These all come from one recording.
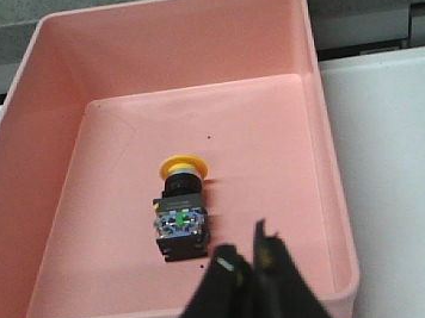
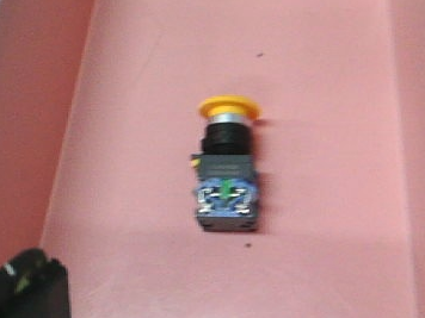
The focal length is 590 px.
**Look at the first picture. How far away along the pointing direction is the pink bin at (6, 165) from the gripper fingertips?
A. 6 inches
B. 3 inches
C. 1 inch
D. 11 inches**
D

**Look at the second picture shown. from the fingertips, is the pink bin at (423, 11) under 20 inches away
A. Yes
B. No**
A

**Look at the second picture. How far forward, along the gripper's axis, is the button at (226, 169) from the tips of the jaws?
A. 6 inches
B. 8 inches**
B

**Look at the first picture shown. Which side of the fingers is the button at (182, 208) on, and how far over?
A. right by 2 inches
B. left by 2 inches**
B

